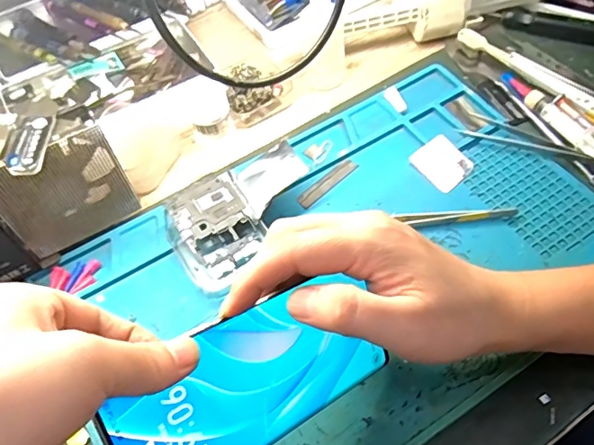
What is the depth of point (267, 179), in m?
0.36
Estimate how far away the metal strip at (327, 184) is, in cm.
39.1
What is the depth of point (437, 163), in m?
0.39
